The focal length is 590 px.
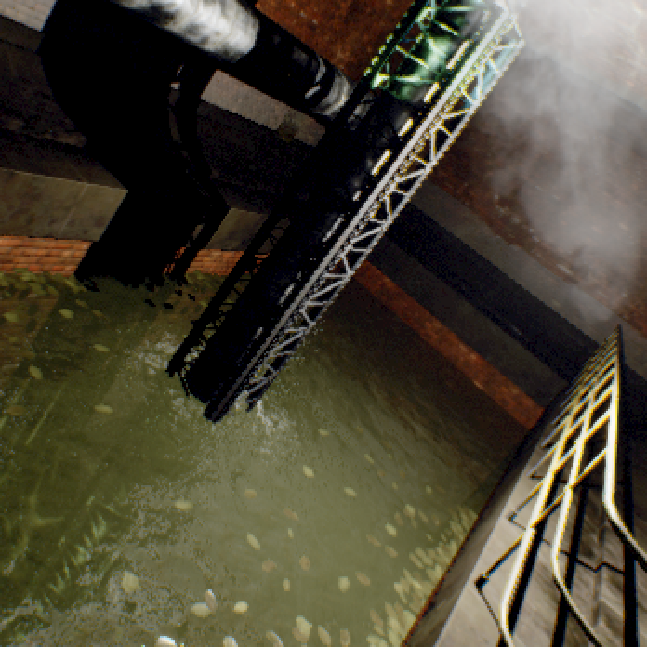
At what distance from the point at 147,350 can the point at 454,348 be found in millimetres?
6644

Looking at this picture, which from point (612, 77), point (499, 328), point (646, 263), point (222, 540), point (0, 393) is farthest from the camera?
point (646, 263)

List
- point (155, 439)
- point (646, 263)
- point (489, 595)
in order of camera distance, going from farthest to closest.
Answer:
point (646, 263), point (155, 439), point (489, 595)

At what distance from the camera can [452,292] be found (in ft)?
41.9

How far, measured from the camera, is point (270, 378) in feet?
20.8

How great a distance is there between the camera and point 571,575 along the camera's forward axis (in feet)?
17.8

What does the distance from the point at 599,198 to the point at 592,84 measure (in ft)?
16.1

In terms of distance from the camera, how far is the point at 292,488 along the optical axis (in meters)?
12.9

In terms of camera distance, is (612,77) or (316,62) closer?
(316,62)

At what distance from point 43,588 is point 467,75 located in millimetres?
7296

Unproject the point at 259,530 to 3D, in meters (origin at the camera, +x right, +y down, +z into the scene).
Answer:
(-1.22, 3.63, 11.41)

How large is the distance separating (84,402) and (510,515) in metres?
6.05

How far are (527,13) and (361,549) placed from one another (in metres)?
9.95

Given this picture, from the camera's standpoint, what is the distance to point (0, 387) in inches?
276

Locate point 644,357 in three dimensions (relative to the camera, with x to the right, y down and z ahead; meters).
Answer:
(6.76, 0.59, 13.52)

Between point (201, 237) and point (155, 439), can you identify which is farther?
point (201, 237)

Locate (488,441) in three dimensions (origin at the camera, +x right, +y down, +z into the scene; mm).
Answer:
(3253, 2245, 12827)

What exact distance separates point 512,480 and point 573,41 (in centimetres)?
630

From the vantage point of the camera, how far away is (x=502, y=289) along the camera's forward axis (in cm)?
1433

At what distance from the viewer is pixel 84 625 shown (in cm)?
801

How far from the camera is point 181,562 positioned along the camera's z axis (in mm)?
9736

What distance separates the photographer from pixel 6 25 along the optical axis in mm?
5952

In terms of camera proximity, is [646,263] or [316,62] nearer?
[316,62]
